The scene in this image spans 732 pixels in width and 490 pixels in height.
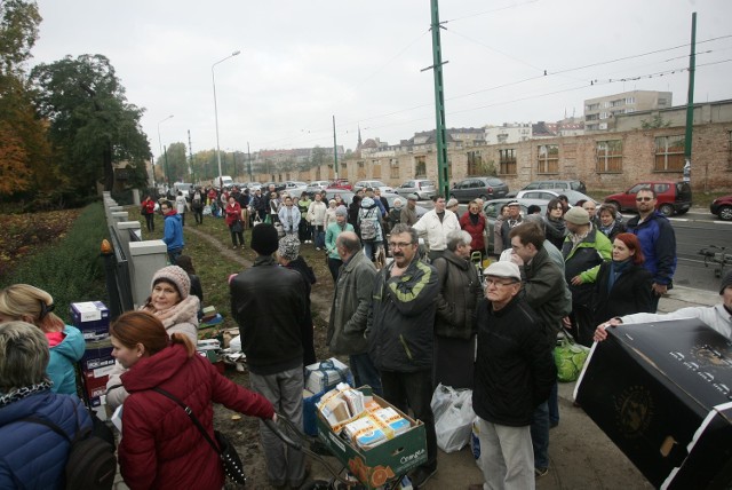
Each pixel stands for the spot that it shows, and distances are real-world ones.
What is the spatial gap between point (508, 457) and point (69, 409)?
8.42ft

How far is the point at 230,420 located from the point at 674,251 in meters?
5.11

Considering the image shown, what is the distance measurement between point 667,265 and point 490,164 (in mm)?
34887

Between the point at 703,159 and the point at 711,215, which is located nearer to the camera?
the point at 711,215

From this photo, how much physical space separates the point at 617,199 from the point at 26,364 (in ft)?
80.7

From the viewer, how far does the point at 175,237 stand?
9.38 metres

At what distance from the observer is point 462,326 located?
4.16 metres

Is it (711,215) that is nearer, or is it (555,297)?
(555,297)

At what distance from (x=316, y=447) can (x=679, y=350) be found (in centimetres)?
282

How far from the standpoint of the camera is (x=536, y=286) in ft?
11.4

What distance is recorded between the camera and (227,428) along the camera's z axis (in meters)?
4.51

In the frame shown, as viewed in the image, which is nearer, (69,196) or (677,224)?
(677,224)

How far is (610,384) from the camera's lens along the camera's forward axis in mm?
2537

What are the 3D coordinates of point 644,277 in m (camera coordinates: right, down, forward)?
(2.57, 0.30, 4.13)

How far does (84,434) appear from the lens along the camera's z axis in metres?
2.09

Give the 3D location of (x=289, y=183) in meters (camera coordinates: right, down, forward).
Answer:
(-7.00, -5.63, 41.25)

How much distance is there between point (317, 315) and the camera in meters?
7.70

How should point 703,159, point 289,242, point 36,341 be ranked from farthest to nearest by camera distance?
1. point 703,159
2. point 289,242
3. point 36,341

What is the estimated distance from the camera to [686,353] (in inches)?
90.7

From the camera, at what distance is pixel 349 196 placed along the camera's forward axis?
20.1 metres

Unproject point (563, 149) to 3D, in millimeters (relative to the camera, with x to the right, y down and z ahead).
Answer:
(14375, -6958, 32656)

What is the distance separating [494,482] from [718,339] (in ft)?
5.60

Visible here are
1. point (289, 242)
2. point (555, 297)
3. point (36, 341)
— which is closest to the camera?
point (36, 341)
